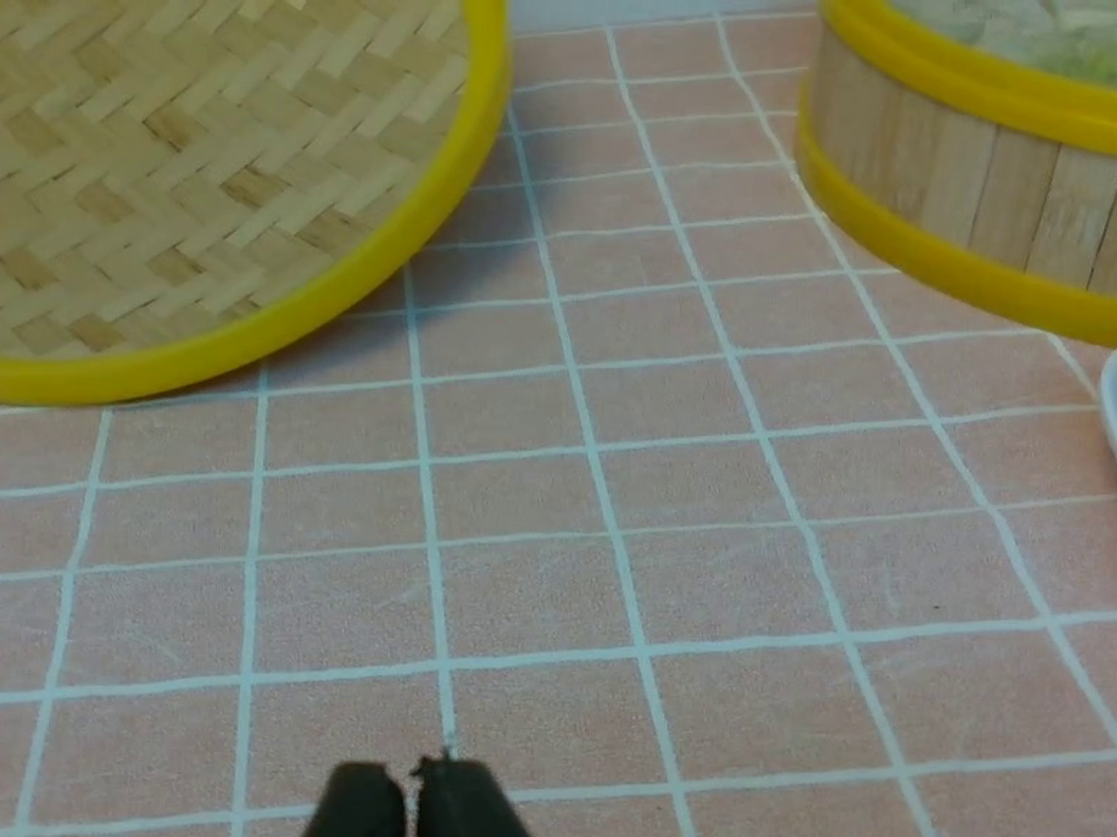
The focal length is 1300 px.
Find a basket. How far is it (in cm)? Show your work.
Pixel: (1037, 216)
Endpoints: (1014, 317), (1078, 83)
Apparent span = sqrt((1078 - 1014)^2 + (317 - 83)^2) = 243 px
Physical span ≈ 7.0 cm
Distance from the camera = focal length * physical span / apparent span = 1300 * 7.0 / 243 = 37.4 cm
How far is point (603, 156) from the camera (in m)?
0.492
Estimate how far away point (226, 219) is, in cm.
43.0
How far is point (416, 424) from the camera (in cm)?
37.9
